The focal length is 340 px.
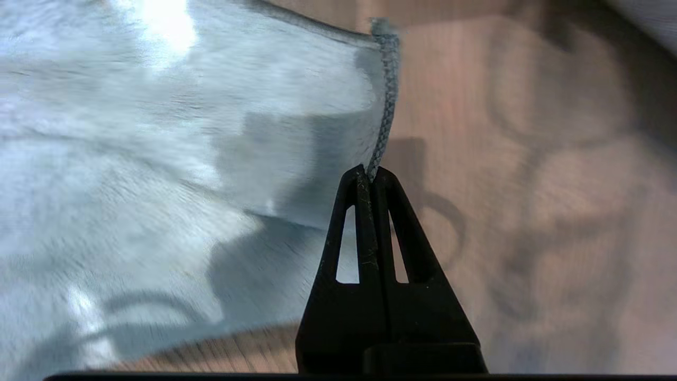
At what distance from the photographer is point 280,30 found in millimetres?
149

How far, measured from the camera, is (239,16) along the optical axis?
0.143m

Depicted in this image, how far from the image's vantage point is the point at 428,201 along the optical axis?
0.198 meters

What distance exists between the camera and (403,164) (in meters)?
0.186

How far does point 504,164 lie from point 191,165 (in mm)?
168

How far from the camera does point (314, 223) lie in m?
0.175

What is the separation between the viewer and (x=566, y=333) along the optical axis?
27.6 cm

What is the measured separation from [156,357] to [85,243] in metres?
0.073

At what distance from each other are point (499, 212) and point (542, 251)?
5.3cm

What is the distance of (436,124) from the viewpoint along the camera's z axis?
0.182m

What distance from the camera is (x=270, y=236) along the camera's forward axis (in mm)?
175

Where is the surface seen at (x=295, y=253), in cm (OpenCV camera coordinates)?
(-2.3, 3.0, 17.8)

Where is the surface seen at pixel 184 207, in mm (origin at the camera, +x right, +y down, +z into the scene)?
(-72, 6, 161)

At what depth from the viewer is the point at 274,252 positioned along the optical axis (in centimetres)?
17.6

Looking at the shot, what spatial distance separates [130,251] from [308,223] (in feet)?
0.273

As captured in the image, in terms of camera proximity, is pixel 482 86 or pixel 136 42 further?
pixel 482 86

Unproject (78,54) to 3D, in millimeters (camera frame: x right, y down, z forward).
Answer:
(-99, -53, 130)

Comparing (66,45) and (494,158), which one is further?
(494,158)

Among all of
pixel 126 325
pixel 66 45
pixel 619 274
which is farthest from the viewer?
pixel 619 274

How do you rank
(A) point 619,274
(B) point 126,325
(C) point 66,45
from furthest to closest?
(A) point 619,274 > (B) point 126,325 > (C) point 66,45

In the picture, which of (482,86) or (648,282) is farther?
(648,282)

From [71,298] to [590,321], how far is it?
0.353 m

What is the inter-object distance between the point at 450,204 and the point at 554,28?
0.105 metres
